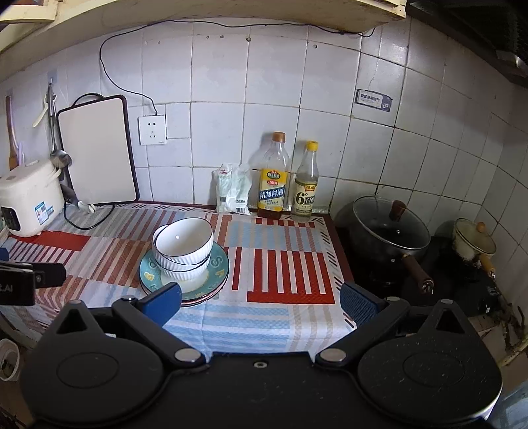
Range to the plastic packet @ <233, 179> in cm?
72 cm.
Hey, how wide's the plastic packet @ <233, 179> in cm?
10 cm.
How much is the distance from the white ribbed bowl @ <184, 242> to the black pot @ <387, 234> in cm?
48 cm.
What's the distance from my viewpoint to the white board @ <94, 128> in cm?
57 cm.
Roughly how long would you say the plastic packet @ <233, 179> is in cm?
14 cm.
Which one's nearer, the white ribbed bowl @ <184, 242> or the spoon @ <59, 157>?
The white ribbed bowl.
